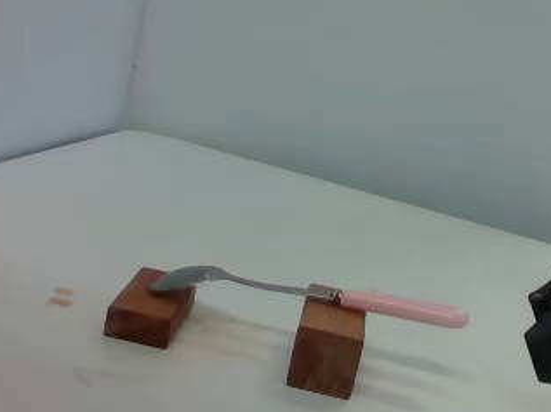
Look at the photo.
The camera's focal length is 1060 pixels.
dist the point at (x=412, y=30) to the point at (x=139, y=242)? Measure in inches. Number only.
11.9
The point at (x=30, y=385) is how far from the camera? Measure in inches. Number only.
16.5
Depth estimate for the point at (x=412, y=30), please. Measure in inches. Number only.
31.5
